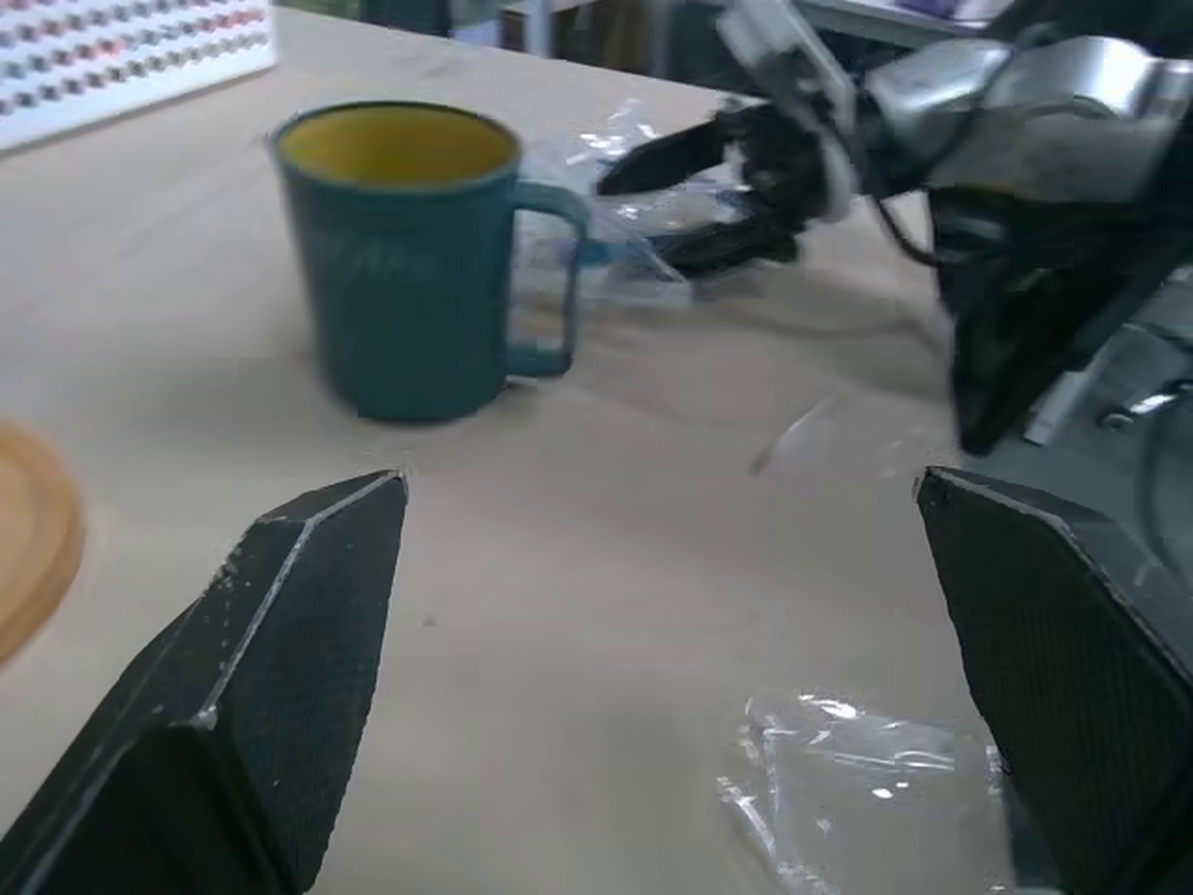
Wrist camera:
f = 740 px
depth of the mug = 24 cm
the mug width (real) = 10 cm
